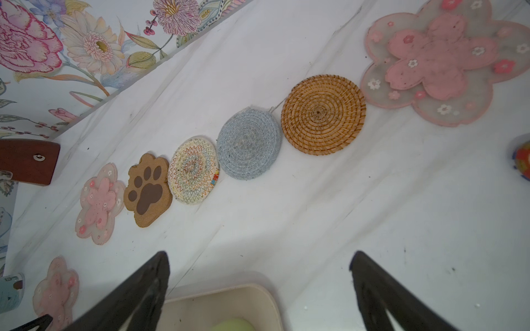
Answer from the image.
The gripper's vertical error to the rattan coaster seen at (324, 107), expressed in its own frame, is 3.1cm up.
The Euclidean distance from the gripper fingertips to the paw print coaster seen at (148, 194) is 31.5cm.
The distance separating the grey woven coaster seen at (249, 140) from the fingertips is 20.0cm.
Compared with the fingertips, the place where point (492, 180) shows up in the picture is higher.
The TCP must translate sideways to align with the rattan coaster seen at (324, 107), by 9.2cm to the right.
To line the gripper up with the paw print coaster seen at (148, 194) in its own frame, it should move 19.7cm to the left and 12.3cm down.
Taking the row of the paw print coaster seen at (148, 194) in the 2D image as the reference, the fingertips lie below it.
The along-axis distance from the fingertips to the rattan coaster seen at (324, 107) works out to 18.7cm.
